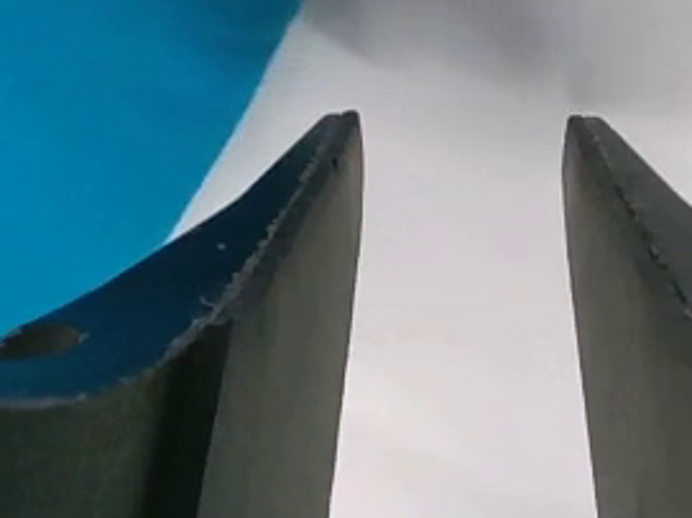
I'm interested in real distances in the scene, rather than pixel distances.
[request] How much distance lies between the point at (328, 146) and the point at (254, 511), point to point?
[reply] 2.2 inches
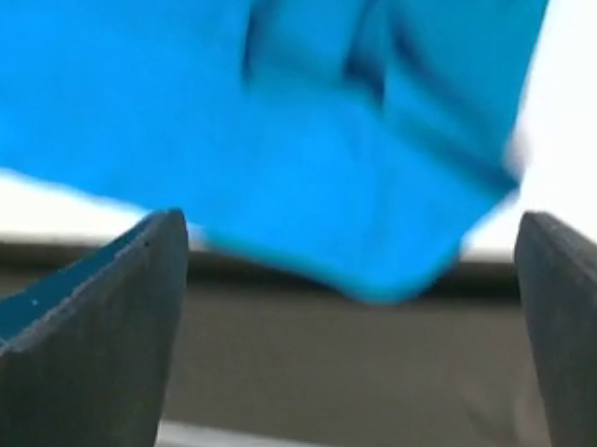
[request] How much distance lies between the point at (463, 309) and the point at (415, 162), point to point?
[reply] 3.4 inches
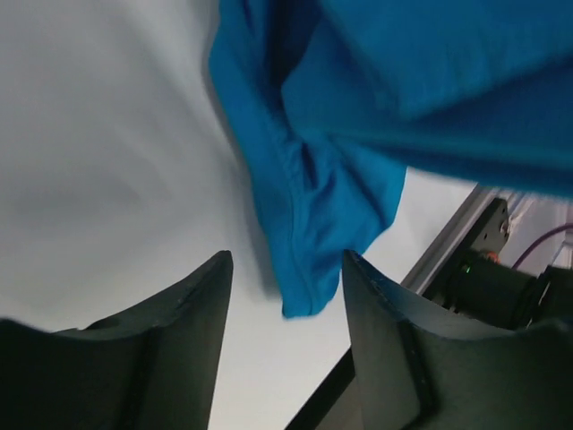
[request] How much distance lies between the point at (309, 173) and the point at (298, 236), point to point?
[reply] 1.4 inches
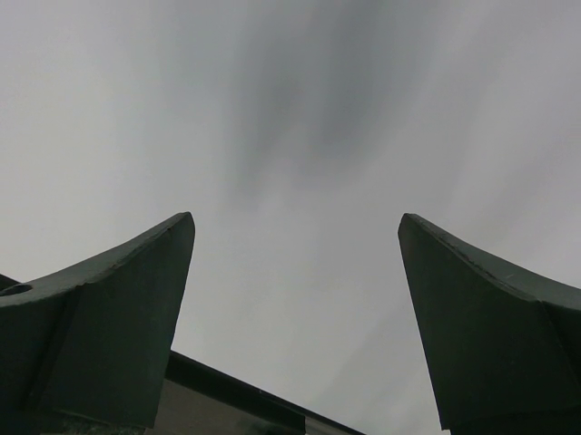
[request] How much distance lies between the point at (485, 410) and the point at (104, 235), point to point?
[reply] 10.8 inches
